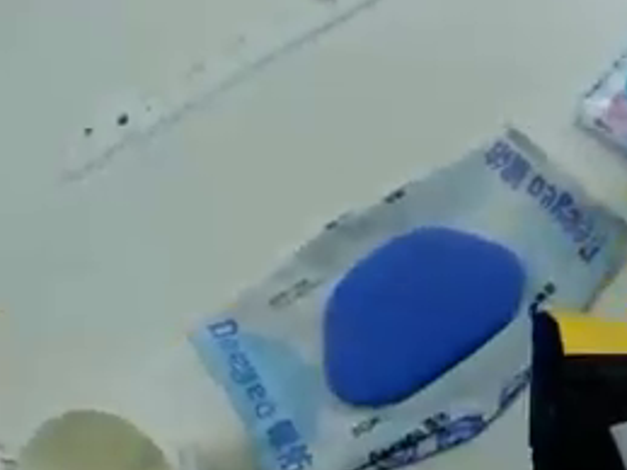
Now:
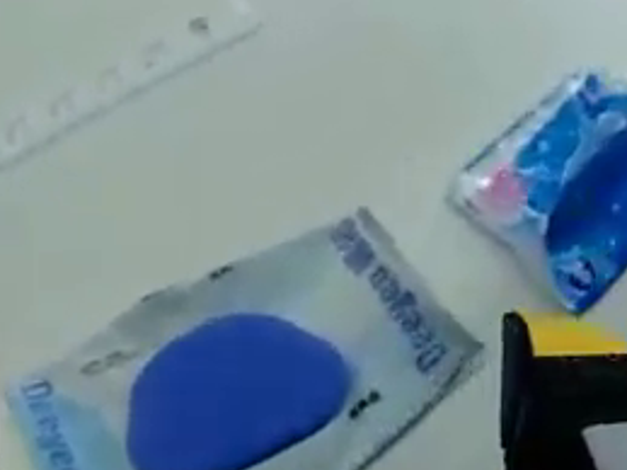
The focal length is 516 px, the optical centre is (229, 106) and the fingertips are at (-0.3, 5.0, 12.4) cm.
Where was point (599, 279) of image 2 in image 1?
out of view
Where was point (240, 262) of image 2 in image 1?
[411, 185]
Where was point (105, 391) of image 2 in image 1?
[292, 321]
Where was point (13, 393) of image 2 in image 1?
[199, 335]
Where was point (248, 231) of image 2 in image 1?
[400, 160]
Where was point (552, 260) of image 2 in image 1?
out of view
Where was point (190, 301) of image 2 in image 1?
[370, 225]
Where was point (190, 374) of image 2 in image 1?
[378, 292]
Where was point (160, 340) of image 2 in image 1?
[347, 264]
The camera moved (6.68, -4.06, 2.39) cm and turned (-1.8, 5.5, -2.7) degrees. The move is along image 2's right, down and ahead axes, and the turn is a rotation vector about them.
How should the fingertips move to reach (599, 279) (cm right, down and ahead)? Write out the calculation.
Match in image 1: out of view, so can't triangulate
Depth ≈ 20.1 cm
Right of the camera ≈ 18.7 cm
Down from the camera ≈ 8.8 cm
Offset = (right, down, depth) − fingertips = (18.7, 8.8, 20.1) − (-0.3, 5.0, 12.4) = (19.0, 3.8, 7.7) cm
Between the fingers? no
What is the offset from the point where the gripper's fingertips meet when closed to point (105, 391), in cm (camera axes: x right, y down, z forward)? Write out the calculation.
Match in image 1: (292, 321)
Lens distortion: too large to triangulate
Depth ≈ 22.4 cm
Right of the camera ≈ -6.2 cm
Down from the camera ≈ 14.2 cm
Offset = (right, down, depth) − fingertips = (-6.2, 14.2, 22.4) − (-0.3, 5.0, 12.4) = (-5.9, 9.2, 10.0) cm
Between the fingers? no
